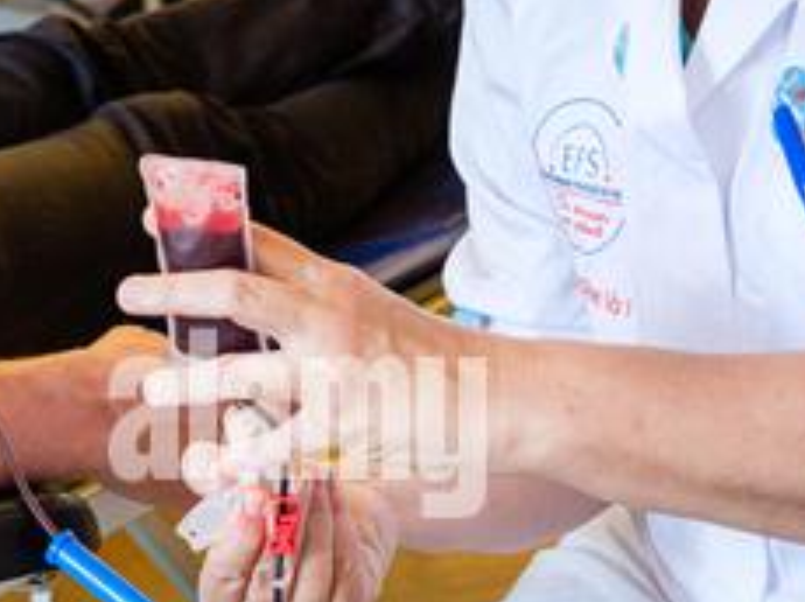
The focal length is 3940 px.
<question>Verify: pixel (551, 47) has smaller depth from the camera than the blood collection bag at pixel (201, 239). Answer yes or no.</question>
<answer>no</answer>
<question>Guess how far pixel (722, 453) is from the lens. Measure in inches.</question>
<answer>approx. 71.8 in</answer>
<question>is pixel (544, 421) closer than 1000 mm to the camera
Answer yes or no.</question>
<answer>no</answer>
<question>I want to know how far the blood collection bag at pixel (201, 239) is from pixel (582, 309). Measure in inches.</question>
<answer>approx. 16.5 in</answer>
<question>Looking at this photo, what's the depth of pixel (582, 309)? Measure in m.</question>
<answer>approx. 2.151 m</answer>
